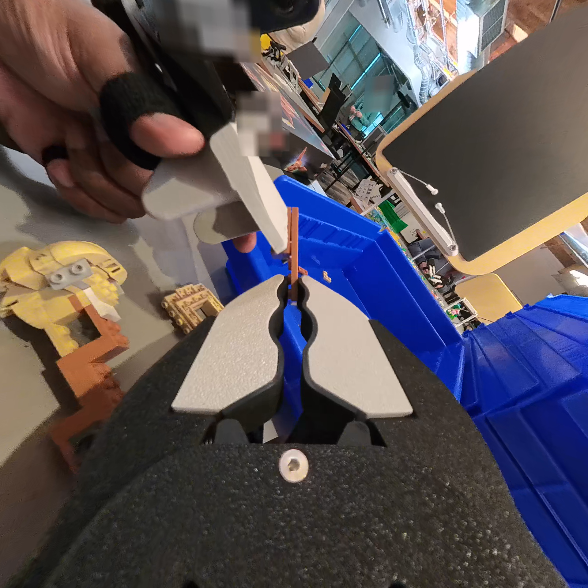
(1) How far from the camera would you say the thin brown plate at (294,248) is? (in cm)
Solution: 12.7 centimeters
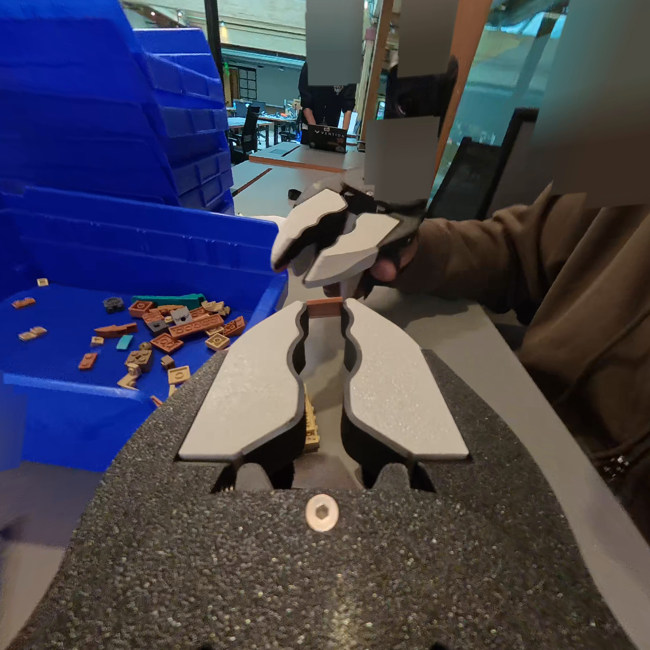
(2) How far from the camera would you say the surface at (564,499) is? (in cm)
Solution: 19.0 centimeters
